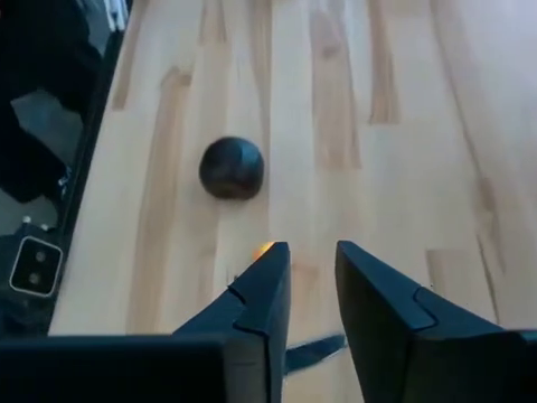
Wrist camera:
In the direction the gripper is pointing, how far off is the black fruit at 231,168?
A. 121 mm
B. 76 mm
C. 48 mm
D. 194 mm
D

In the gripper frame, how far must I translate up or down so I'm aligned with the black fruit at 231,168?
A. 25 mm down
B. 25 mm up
A

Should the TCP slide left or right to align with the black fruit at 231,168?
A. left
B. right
A

